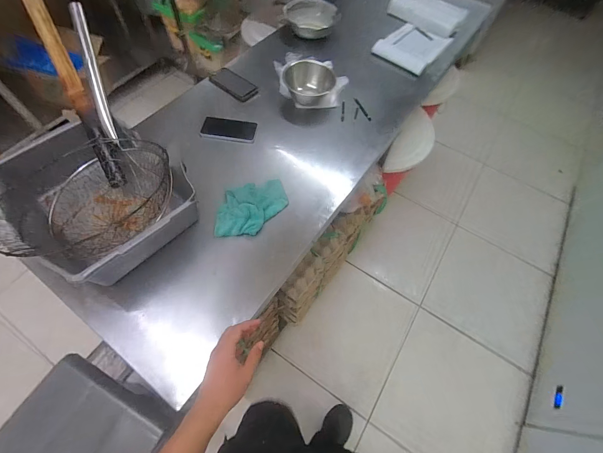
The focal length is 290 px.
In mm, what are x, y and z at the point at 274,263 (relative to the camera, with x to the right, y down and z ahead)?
(-65, 91, 710)

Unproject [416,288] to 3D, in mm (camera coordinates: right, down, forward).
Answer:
(656, 351, 1643)

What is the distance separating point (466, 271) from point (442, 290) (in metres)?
0.19

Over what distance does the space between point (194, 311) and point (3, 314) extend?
142.8 cm

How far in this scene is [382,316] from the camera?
150.1 cm

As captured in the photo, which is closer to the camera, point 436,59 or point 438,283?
point 436,59

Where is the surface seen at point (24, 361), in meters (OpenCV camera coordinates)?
(-1.418, 0.690, 1.473)

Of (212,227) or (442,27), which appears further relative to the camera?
(442,27)

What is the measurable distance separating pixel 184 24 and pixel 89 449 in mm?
2228

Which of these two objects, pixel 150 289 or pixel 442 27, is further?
pixel 442 27

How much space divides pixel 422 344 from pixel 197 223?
1.28 meters

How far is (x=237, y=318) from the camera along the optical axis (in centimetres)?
63.6

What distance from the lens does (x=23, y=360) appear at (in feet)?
4.84

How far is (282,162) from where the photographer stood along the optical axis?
0.86 meters

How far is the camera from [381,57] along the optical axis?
115.3 cm

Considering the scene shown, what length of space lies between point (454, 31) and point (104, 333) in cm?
166.6

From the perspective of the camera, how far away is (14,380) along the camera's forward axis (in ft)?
4.70

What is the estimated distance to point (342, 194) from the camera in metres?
0.83

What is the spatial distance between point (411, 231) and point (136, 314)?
1449 mm

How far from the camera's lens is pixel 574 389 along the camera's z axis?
1.10m

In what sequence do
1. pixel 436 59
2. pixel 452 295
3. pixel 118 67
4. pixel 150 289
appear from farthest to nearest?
pixel 118 67, pixel 452 295, pixel 436 59, pixel 150 289

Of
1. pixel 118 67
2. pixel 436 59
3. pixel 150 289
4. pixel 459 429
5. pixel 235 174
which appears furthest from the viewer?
pixel 118 67

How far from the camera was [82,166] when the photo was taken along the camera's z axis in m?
0.71
